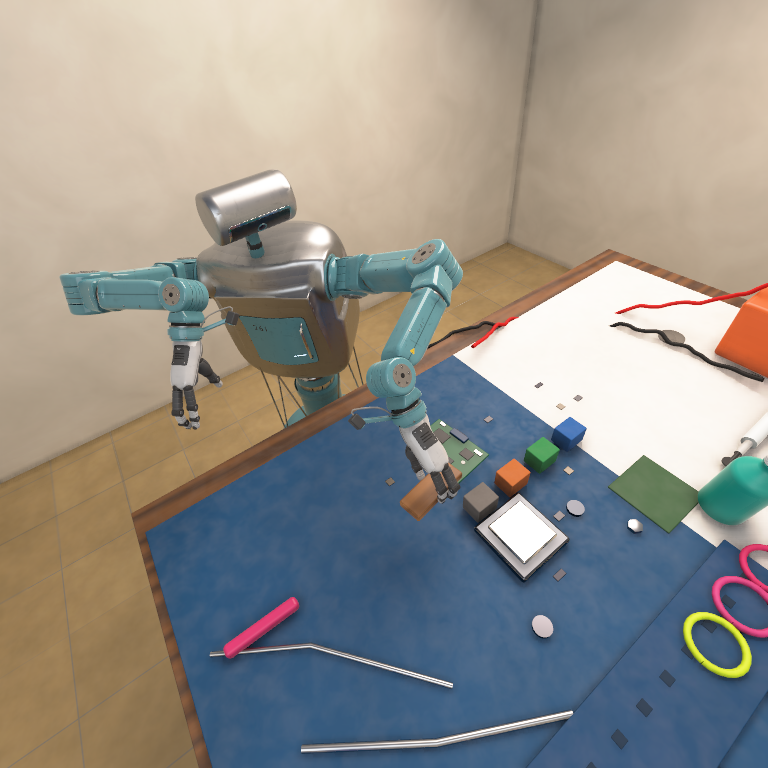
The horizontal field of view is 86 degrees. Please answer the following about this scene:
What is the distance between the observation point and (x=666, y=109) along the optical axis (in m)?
2.090

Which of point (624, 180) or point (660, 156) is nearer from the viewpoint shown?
point (660, 156)

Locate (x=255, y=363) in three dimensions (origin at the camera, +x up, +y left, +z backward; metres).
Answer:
(0.068, 0.425, -1.356)

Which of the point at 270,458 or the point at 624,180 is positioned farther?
the point at 624,180

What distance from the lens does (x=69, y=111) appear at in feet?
4.910

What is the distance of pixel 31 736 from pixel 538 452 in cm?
183.1

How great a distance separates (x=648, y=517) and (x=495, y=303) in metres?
2.086

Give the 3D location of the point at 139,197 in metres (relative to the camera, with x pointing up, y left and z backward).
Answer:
(0.799, 1.048, -1.759)

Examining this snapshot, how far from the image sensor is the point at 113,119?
157.7 cm

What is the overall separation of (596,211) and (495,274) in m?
0.735

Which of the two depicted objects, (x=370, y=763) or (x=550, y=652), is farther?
(x=550, y=652)

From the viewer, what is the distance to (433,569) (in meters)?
0.842

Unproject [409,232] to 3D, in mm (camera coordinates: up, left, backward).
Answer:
(1003, -169, -2718)

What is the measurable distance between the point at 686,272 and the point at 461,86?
1680 mm

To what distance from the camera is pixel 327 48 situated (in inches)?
73.40

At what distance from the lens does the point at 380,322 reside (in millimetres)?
2743

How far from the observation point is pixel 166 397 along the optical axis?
234.5cm

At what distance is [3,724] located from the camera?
4.454 feet

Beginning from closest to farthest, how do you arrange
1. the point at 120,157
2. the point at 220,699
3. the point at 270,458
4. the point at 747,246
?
the point at 220,699 → the point at 270,458 → the point at 120,157 → the point at 747,246

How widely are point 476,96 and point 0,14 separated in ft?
7.149

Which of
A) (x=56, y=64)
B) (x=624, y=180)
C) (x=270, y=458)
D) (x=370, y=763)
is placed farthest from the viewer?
(x=624, y=180)

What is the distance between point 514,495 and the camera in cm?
92.5

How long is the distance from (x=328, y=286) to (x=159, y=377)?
1627 mm
